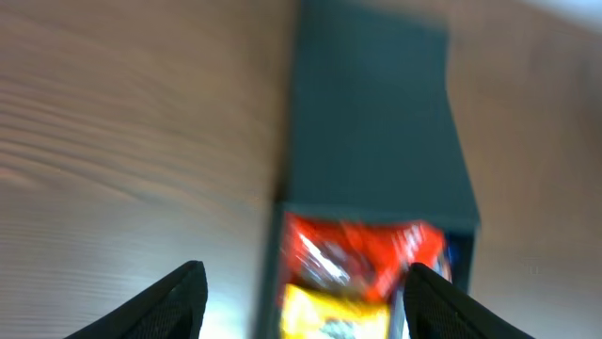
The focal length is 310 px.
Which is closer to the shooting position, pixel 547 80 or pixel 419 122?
pixel 419 122

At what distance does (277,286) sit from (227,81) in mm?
209

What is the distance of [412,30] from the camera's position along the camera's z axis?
37.5cm

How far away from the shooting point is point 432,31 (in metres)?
0.384

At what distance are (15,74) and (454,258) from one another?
45.5cm

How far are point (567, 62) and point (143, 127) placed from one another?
0.586 m

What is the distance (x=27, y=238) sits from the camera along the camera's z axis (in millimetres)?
269

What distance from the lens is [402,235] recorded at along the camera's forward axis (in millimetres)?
298

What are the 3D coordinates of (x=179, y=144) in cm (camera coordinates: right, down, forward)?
(-12.3, -2.5, 30.3)

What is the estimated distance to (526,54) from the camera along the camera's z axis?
0.430 meters

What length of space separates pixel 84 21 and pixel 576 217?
0.677 m

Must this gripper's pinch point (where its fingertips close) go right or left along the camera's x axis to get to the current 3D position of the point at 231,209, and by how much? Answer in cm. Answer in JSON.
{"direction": "left", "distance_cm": 7.3}

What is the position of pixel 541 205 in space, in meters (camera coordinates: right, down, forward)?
(0.347, 0.052, 0.440)

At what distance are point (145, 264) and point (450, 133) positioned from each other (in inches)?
14.17

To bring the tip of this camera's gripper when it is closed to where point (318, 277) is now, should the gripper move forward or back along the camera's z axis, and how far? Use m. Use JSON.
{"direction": "forward", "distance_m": 0.187}

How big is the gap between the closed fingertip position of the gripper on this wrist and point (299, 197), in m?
0.164

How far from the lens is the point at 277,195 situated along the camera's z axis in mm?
331

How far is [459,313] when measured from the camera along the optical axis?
0.064m

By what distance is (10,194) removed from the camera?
26.5 centimetres

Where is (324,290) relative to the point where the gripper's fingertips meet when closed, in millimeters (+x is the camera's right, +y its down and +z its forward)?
(21, 79, 190)

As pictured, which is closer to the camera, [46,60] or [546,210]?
[46,60]

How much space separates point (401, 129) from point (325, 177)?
116 millimetres

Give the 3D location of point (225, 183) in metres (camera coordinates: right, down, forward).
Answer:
(-0.080, 0.014, 0.316)

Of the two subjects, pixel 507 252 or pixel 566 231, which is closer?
pixel 507 252

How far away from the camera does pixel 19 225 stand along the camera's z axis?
0.267m

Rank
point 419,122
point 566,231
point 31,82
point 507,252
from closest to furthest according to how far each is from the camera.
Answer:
point 31,82 → point 419,122 → point 507,252 → point 566,231

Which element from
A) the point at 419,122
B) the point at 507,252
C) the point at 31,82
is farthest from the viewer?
the point at 507,252
